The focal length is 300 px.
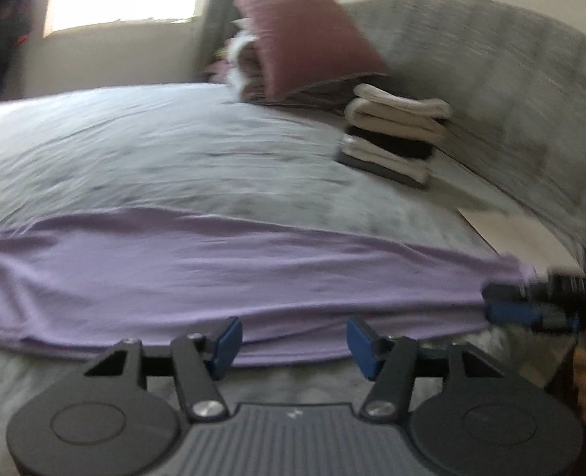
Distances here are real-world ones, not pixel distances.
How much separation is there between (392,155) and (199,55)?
2163 millimetres

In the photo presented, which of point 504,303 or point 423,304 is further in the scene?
point 423,304

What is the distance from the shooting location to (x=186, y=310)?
0.19 m

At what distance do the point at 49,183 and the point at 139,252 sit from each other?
246mm

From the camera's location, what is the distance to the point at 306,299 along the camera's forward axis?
228 millimetres

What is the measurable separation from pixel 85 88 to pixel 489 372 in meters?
2.76

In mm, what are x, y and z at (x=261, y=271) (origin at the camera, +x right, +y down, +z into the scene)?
(-26, 28, 245)

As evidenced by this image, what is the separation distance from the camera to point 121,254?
0.740 feet

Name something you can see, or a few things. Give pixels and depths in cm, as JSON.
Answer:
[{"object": "lilac garment", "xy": [226, 267], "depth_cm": 24.2}, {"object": "dusky pink cushion", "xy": [309, 38], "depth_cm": 81.0}, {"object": "grey blanket", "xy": [171, 148], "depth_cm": 47.7}]

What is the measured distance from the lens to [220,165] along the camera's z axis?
0.44 m

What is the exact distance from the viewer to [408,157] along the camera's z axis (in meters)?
0.52

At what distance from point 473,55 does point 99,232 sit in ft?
3.59

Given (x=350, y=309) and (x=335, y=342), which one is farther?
(x=350, y=309)

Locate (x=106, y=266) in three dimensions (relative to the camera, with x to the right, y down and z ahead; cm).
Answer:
(-15.5, 2.2, 20.9)

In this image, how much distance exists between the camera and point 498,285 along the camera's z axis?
7.80 inches

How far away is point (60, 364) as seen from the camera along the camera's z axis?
0.423ft

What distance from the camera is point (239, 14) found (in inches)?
74.84

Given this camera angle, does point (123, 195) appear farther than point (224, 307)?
Yes
